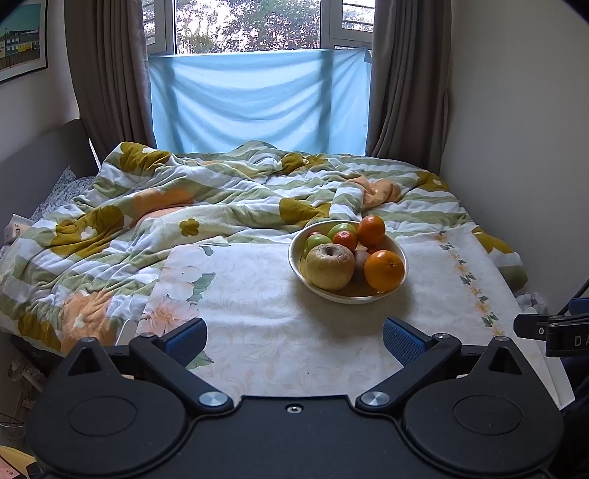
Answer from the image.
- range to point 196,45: 114.2 centimetres.
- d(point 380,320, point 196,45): 164.9 centimetres.
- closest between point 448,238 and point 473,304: Point 473,304.
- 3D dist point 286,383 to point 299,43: 160.5 centimetres.
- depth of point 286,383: 30.6 centimetres.
